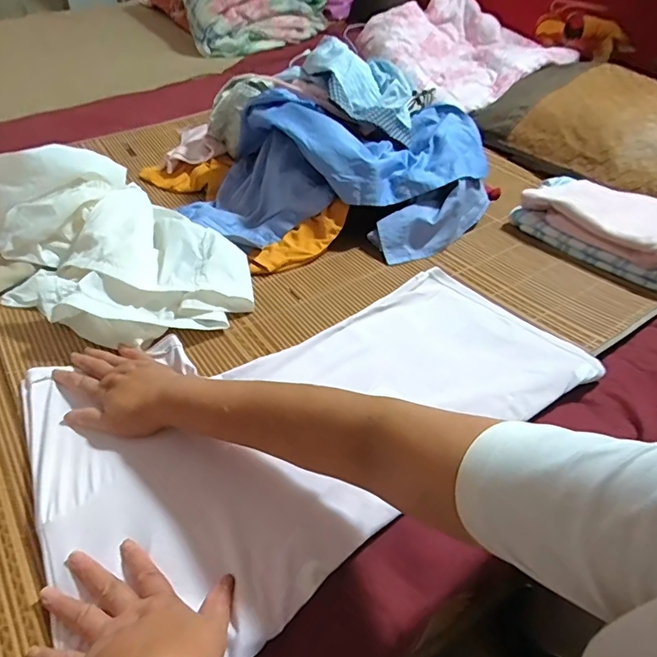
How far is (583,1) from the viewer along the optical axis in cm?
111.6

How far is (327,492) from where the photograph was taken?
0.437m

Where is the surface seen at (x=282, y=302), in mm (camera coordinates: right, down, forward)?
(-68, -34, 672)

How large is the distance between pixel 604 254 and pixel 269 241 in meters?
0.491

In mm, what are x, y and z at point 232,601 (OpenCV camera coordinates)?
(-80, 227, 367)

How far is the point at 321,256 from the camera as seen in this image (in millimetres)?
753

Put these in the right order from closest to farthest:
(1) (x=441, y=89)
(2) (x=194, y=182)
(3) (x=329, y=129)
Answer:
(3) (x=329, y=129)
(2) (x=194, y=182)
(1) (x=441, y=89)

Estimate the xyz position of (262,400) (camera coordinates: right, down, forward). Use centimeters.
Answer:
(-6.0, 6.5, 41.4)

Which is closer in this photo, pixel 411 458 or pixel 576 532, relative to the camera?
pixel 576 532

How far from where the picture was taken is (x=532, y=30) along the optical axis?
1.264 m

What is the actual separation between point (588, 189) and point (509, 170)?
0.208m

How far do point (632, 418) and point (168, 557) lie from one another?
0.524 m

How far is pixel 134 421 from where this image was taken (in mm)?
462

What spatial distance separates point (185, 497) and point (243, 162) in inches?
26.13

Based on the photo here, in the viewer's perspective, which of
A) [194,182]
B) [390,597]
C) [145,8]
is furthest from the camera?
[145,8]

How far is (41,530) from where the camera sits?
1.258 feet

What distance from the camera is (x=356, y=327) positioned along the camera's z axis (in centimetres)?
63.0

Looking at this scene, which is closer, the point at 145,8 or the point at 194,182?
the point at 194,182

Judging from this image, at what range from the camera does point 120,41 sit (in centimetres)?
150.0

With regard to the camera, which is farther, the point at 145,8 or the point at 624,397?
the point at 145,8

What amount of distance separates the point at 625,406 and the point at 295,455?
40.7cm

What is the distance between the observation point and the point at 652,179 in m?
0.832

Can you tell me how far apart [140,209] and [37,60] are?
1134mm
